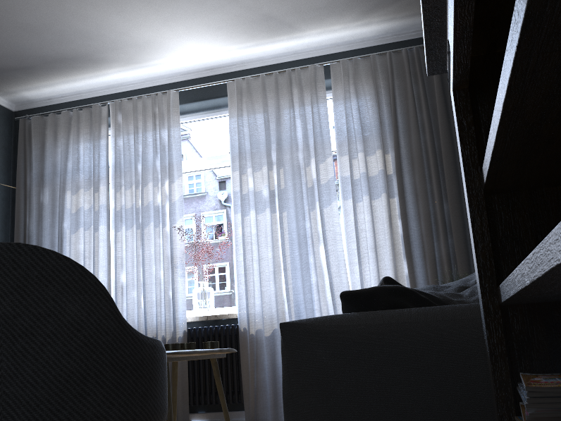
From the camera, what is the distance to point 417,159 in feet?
15.5

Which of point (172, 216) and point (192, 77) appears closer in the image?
point (172, 216)

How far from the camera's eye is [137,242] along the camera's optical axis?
17.0 ft

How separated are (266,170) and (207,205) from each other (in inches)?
30.6

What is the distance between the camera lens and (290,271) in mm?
4800

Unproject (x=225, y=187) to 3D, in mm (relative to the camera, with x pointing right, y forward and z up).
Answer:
(-486, 5549, 201)

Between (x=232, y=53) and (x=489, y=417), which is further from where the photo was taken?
(x=232, y=53)

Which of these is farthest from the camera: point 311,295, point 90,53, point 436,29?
point 90,53

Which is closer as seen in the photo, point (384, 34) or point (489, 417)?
point (489, 417)

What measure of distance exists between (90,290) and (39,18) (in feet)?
12.0

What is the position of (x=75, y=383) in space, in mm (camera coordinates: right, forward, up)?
(-482, 1469, -408)

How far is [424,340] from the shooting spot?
4.55 feet

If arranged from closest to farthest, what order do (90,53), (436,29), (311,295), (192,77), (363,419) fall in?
1. (436,29)
2. (363,419)
3. (311,295)
4. (90,53)
5. (192,77)

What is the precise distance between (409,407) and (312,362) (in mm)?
232

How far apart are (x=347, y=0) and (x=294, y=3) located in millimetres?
397

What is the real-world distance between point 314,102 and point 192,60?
1177 mm

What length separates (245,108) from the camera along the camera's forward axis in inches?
206

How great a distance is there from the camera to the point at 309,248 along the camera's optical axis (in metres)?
4.83

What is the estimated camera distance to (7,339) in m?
1.44

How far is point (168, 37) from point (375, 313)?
3.98 m

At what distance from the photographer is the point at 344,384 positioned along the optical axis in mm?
1394

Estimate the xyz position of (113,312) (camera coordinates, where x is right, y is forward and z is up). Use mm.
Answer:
(-415, 1556, -253)

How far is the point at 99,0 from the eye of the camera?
438 cm
